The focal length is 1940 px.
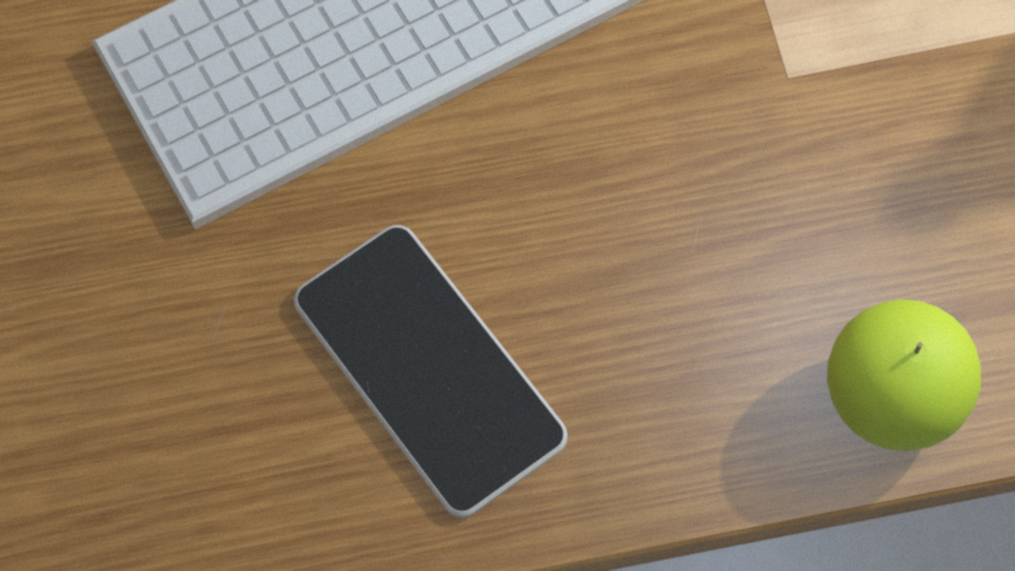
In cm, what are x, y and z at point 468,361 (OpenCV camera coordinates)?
(-2.1, 4.0, 103.2)

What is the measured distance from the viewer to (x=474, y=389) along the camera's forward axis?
102.6 centimetres

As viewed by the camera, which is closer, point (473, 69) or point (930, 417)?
point (930, 417)

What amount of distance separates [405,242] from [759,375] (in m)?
0.20

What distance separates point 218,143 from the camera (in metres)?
1.07

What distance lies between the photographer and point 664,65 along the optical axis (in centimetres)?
110.5

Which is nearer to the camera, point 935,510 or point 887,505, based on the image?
point 887,505

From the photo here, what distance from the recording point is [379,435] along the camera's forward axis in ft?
3.36

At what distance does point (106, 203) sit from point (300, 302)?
12.8 centimetres

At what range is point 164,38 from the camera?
1096 millimetres

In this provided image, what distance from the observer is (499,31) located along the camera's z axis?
43.13 inches

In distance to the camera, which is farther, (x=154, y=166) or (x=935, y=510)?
(x=935, y=510)

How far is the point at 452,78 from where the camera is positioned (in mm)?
1088

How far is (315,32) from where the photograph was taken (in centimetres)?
109.7

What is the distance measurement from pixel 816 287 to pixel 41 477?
0.43 meters

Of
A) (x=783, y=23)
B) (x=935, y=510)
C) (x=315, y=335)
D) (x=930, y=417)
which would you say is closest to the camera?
(x=930, y=417)

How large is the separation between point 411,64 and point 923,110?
29.0 cm

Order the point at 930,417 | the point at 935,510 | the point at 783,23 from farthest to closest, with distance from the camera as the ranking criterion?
the point at 935,510, the point at 783,23, the point at 930,417

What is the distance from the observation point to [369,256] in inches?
41.52

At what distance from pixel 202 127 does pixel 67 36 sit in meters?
0.11

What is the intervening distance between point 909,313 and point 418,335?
25.8cm

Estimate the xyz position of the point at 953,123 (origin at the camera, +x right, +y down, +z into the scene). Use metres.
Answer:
(0.251, -0.091, 1.090)

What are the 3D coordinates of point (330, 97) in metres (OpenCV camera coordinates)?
(-0.099, -0.105, 1.084)
